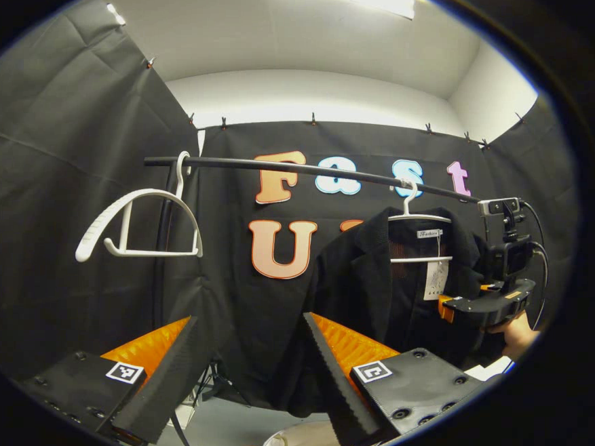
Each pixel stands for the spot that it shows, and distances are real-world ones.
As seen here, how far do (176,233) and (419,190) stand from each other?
3.144 feet

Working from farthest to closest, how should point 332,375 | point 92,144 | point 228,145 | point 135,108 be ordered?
point 228,145, point 135,108, point 92,144, point 332,375

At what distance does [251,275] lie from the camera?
1048mm

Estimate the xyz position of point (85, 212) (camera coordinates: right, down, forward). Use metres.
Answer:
(-0.523, -0.028, 0.349)

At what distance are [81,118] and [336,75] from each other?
2.310m

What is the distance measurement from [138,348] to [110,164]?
63.7 centimetres

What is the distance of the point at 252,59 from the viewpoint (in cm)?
158.4

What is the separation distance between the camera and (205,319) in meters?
0.943

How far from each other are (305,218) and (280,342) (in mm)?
736

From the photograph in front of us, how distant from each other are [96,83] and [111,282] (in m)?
0.706

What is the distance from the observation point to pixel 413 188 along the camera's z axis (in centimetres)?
43.3

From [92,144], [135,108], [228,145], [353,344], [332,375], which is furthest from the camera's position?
[228,145]

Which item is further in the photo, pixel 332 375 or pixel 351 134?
pixel 351 134

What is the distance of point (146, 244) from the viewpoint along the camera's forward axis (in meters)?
0.619

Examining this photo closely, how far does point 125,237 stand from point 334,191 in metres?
1.027

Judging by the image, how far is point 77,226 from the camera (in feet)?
1.045

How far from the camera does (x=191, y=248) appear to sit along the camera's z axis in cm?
99.6

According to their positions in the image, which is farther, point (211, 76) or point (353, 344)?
point (211, 76)

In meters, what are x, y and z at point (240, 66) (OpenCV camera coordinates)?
(-0.476, -1.886, 1.661)

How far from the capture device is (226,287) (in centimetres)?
104.9

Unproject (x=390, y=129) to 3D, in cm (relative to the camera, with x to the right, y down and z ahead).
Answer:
(62.8, -65.1, 118.0)

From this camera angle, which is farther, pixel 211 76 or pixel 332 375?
pixel 211 76

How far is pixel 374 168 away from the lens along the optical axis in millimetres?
1115
